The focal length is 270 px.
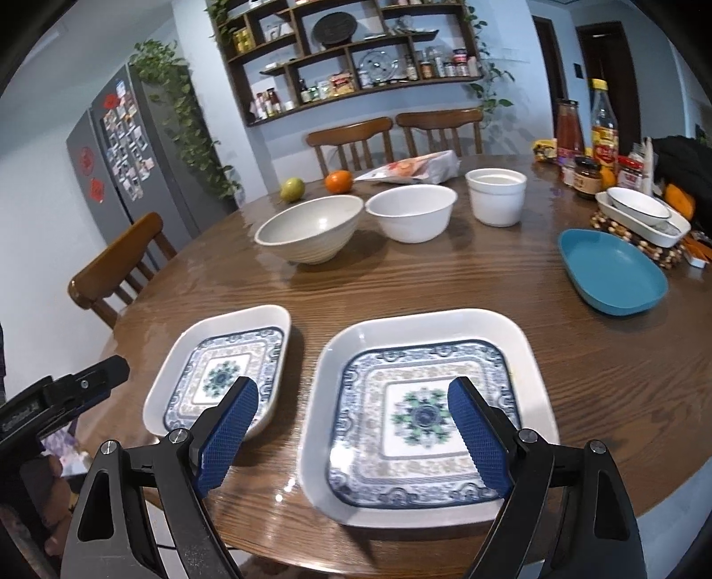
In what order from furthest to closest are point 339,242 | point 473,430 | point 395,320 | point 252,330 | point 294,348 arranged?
1. point 339,242
2. point 252,330
3. point 294,348
4. point 395,320
5. point 473,430

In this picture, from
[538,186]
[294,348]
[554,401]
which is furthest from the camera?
[538,186]

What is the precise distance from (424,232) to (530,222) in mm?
167

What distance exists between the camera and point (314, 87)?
113.0cm

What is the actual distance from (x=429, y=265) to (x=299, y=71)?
1.533m

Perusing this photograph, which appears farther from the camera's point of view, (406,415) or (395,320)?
(395,320)

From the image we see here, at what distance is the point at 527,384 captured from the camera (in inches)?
5.67

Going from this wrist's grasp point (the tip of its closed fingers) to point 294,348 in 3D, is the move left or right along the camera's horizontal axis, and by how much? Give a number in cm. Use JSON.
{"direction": "left", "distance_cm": 5.4}

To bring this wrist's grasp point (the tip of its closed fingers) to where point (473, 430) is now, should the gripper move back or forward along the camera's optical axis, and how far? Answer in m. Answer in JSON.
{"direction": "back", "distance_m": 0.046}

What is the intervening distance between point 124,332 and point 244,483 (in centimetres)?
40.8

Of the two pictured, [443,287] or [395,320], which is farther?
[443,287]

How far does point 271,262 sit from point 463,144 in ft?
4.560

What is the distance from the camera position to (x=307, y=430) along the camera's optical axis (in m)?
0.149

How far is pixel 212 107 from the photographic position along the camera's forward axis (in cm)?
110.8

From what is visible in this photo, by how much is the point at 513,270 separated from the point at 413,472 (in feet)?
0.717

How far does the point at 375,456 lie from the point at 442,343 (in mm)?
97

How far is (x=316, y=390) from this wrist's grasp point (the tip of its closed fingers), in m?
0.053

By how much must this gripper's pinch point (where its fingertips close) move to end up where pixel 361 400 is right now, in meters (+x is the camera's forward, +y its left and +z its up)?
(0.049, -0.004, -0.029)

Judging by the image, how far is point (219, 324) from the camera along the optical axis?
27.4 cm

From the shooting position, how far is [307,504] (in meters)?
0.131

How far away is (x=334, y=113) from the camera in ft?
4.136

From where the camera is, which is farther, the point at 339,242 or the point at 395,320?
the point at 339,242

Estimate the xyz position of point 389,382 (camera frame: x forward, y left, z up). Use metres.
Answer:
(0.185, -0.025, -0.055)

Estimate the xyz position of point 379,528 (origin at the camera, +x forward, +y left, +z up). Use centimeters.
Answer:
(11.1, -1.4, -12.3)

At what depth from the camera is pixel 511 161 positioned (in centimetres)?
57.2

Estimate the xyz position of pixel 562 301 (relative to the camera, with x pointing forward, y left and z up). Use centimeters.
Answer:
(19.8, -19.2, 0.2)

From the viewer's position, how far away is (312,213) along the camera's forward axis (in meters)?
0.385
